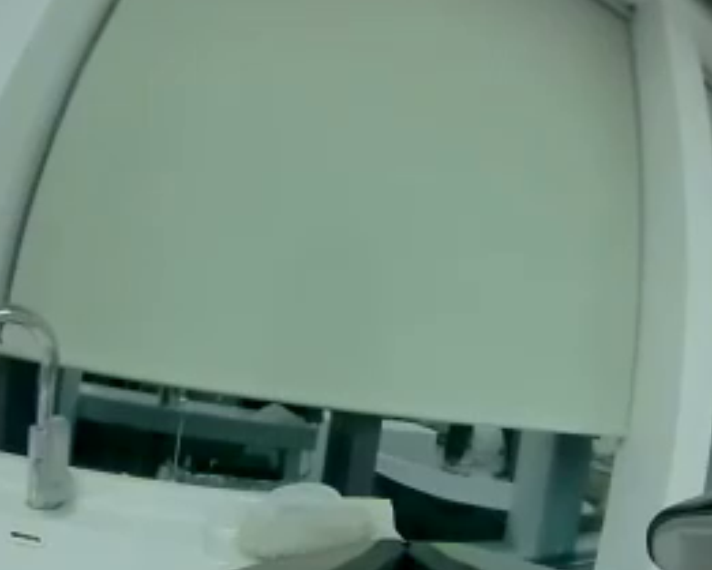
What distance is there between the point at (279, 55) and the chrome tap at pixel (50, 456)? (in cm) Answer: Approximately 88.3 centimetres.
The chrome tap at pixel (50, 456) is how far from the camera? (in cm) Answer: Approximately 42.1 centimetres.
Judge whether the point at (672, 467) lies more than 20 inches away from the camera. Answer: Yes.
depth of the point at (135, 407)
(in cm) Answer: Approximately 120.6 centimetres.
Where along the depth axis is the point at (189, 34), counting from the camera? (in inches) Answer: Approximately 33.3 inches.
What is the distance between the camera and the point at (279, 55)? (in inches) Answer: Approximately 35.0 inches.
